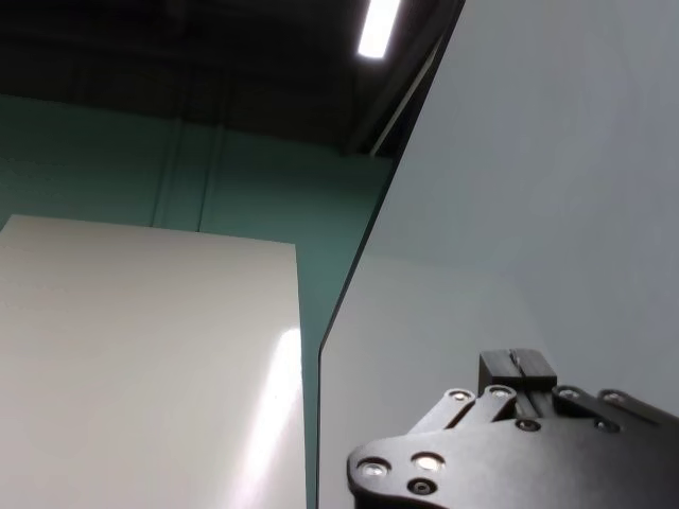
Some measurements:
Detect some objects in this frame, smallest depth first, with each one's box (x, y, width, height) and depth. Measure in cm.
- white panel: [319, 0, 360, 509]; 35.6 cm
- white panel: [0, 216, 306, 293]; 151.3 cm
- ceiling light: [359, 0, 42, 58]; 190.3 cm

